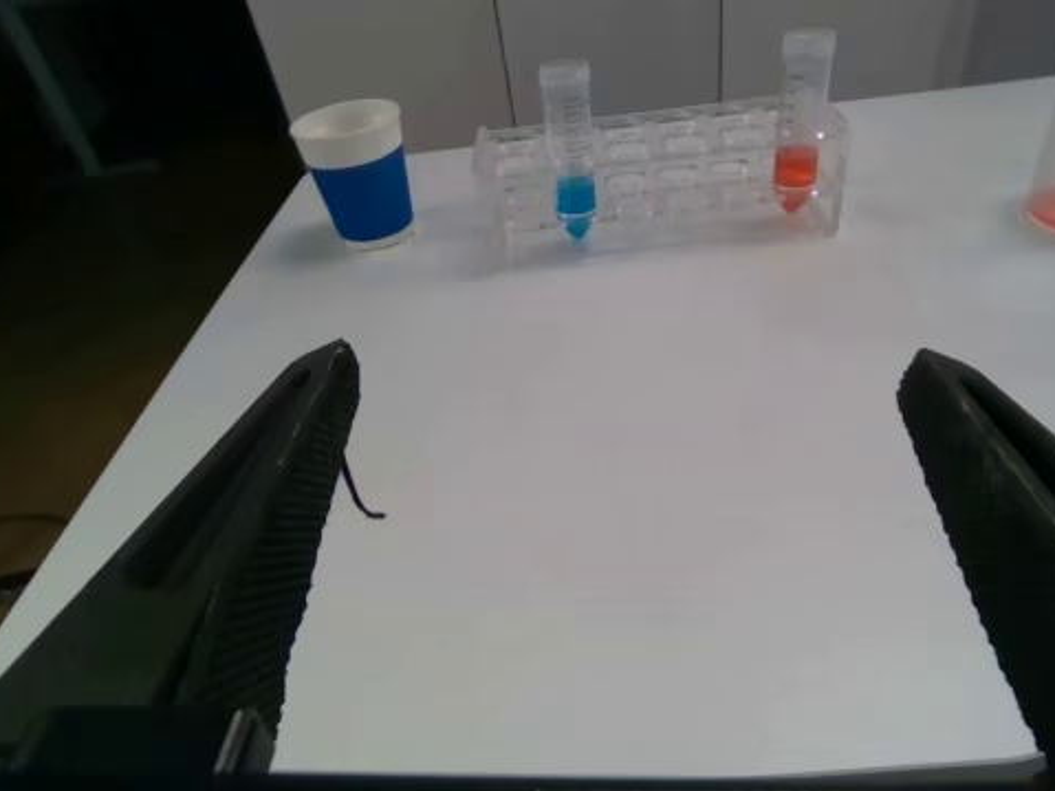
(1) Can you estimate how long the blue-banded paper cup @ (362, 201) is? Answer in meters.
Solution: ~0.110 metres.
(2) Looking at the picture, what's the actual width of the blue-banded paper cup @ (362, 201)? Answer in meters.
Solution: ~0.063 metres.
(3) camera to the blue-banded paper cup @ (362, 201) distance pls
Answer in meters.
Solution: ~0.509 metres.
